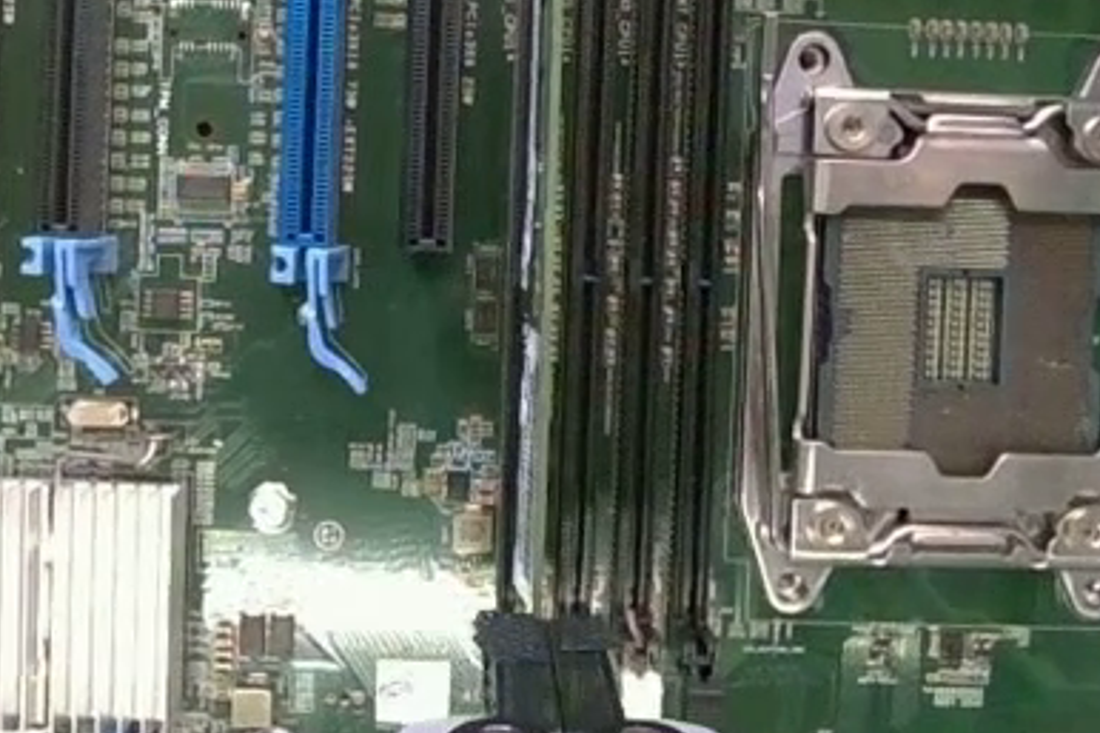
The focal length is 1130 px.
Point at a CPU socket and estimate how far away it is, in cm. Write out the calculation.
Location: (964, 340)
Edge pixels: (968, 566), (977, 96)
Span in pixels = sqrt((977 - 968)**2 + (566 - 96)**2) = 470 px
Real span ~ 8.3 cm
Depth = focal length * real span / span in pixels = 1130 * 8.3 / 470 = 20.0 cm
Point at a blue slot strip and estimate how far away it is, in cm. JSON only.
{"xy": [312, 260], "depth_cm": 18.6}
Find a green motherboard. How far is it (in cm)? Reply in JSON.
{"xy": [326, 526], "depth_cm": 19.9}
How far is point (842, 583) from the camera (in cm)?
20.2
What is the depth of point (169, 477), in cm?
19.8
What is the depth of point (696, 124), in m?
0.198
